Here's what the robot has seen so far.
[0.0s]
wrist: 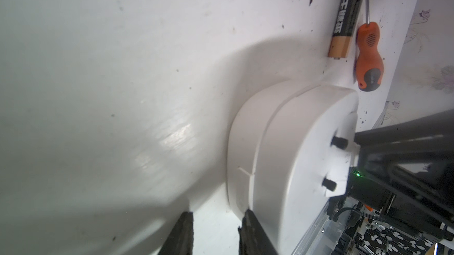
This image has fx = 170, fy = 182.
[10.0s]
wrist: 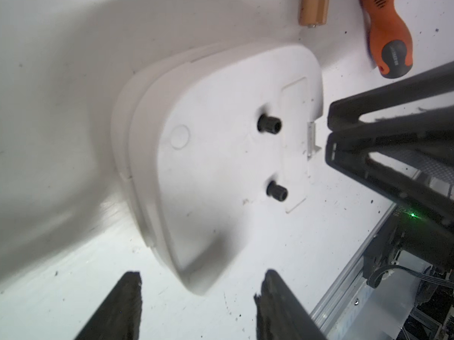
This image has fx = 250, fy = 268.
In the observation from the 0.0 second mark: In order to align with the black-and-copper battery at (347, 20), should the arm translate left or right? Right.
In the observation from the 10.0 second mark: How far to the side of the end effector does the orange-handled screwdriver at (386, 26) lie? Right: 5.3 inches.
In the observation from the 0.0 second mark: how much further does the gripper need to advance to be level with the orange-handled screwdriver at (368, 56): ~5.6 inches.
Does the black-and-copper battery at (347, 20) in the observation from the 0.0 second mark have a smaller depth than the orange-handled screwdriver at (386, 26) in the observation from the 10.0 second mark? Yes.
